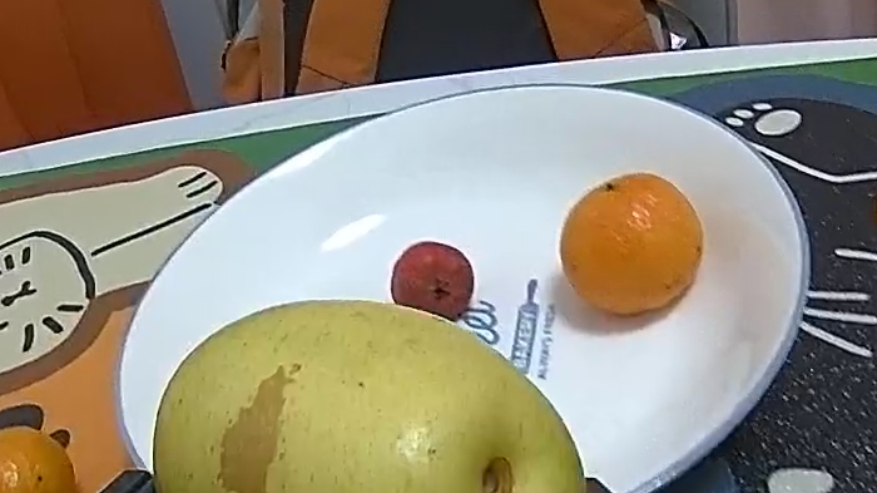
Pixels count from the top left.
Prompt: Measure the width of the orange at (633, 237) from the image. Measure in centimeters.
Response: I'd estimate 4.4 centimeters.

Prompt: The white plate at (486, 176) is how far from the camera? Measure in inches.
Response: Looks like 13.4 inches.

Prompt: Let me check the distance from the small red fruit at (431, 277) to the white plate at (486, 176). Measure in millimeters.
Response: Estimated: 62 millimeters.

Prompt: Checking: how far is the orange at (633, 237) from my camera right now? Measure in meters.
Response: I'd say 0.265 meters.

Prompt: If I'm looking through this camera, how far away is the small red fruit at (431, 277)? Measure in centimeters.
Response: Maybe 29.7 centimeters.

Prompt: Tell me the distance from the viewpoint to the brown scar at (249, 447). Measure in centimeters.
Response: It's roughly 11.6 centimeters from the lens.

